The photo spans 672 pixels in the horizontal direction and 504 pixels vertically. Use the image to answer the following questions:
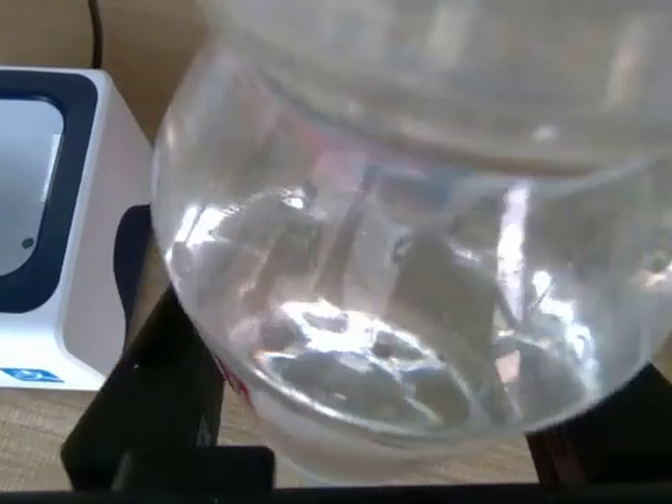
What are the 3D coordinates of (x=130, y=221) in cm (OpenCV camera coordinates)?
(-8.2, -1.2, 17.8)

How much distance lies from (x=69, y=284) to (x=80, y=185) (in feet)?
0.108

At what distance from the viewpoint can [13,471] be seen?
16.1 centimetres

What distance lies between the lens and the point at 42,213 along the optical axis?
0.457 ft

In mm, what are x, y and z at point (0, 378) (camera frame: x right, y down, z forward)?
(-122, 46, 159)

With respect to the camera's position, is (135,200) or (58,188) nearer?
(58,188)

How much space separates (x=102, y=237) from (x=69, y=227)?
1.6cm

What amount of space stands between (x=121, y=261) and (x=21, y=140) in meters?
0.053

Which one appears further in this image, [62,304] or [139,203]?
[139,203]

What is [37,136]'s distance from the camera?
14.9 centimetres

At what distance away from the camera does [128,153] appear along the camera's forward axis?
172 millimetres

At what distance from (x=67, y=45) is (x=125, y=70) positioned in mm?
38

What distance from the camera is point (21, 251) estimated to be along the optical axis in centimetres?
13.5

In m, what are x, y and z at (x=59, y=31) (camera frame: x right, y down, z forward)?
(-0.157, -0.125, 0.248)

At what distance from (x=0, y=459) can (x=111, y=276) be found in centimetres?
8.1

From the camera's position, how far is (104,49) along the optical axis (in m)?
0.246

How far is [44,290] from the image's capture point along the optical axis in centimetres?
13.2

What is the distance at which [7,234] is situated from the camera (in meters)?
0.136

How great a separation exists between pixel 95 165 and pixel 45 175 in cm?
1.6

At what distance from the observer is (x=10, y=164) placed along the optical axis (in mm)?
144

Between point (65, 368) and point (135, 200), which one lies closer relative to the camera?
point (65, 368)
